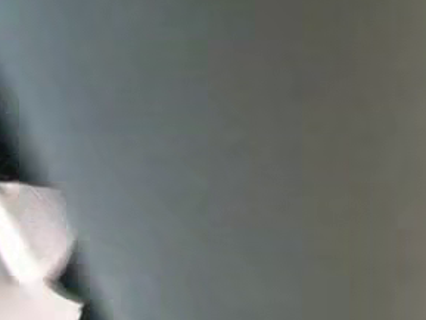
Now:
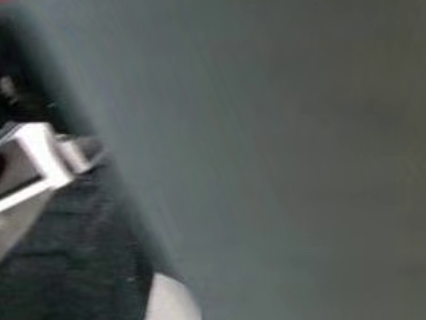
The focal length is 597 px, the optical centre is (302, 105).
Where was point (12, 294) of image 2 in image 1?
on the gripper
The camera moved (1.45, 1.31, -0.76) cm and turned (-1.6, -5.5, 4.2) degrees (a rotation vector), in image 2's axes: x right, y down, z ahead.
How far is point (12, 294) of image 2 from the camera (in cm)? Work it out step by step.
In image 1: it moves with the camera, so can't triangulate
Depth by eye ≈ 6.1 cm
